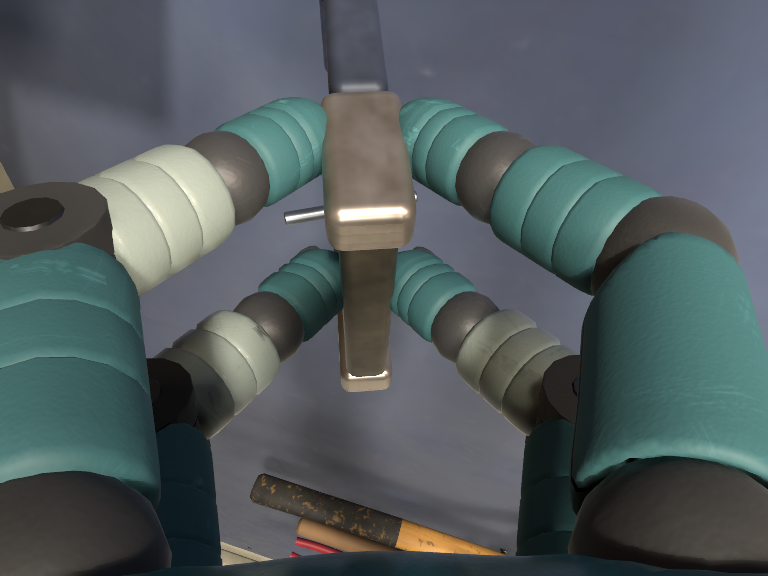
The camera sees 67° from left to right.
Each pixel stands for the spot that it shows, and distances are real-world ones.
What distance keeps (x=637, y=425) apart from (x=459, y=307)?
0.068 metres

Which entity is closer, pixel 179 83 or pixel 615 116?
pixel 615 116

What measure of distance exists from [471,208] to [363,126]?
0.025m

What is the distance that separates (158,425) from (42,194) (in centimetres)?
4.0

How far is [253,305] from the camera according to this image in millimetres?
118

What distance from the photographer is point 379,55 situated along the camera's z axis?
0.116 meters

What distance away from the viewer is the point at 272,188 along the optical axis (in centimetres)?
9.9

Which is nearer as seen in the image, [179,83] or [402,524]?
[179,83]

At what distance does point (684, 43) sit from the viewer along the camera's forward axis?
0.795 ft

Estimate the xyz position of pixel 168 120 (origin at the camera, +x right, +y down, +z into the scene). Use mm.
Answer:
(-134, -104, 356)

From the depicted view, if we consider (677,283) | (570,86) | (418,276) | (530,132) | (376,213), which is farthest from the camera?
(530,132)

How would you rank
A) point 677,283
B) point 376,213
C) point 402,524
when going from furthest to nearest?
1. point 402,524
2. point 376,213
3. point 677,283

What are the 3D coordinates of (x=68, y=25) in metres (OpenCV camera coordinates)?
(-0.178, -0.148, 0.324)

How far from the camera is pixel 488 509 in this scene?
2.205 ft

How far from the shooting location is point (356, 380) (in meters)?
0.171

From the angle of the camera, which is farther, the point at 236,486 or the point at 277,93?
the point at 236,486

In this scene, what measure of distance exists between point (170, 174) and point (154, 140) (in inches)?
12.66

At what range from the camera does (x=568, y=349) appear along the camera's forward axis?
11.1 cm

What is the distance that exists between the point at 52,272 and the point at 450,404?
0.476 metres

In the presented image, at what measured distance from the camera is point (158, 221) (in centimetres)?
8.1

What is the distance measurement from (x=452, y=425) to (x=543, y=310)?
198 millimetres

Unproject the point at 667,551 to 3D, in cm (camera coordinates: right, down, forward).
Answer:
(2.1, 2.0, 4.3)

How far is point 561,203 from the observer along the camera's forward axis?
3.27 inches
